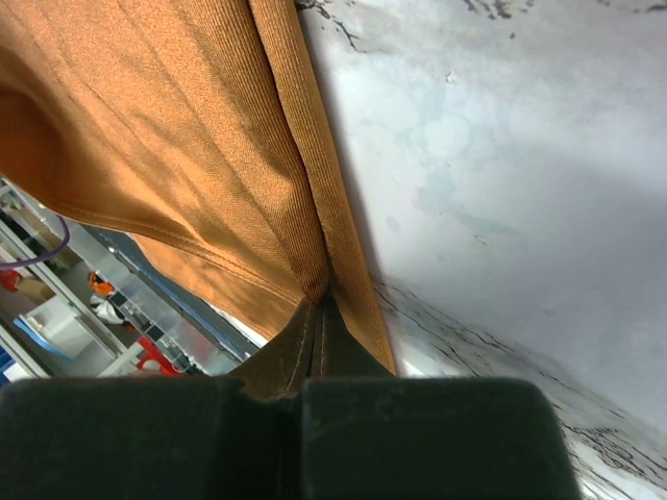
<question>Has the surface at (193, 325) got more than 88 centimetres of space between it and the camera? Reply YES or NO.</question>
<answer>NO</answer>
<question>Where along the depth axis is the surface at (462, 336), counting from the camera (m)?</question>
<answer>0.11</answer>
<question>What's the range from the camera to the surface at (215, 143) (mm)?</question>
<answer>120</answer>
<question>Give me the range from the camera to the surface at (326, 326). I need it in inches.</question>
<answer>4</answer>
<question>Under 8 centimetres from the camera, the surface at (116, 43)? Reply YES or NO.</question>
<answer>NO</answer>
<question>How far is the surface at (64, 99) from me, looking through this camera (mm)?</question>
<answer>189</answer>
